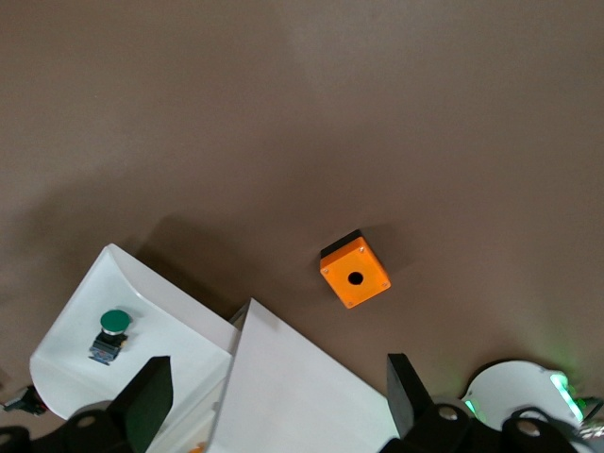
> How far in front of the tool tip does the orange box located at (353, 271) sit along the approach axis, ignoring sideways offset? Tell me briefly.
Approximately 347 mm.
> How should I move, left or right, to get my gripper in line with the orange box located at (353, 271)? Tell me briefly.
Right.
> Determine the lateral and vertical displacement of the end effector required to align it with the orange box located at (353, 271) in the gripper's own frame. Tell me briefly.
Move 83 mm right and 42 mm down.
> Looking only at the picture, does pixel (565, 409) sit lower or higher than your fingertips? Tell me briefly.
In the picture, pixel (565, 409) appears lower than the fingertips.
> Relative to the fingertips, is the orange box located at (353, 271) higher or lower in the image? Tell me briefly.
In the image, the orange box located at (353, 271) appears higher than the fingertips.
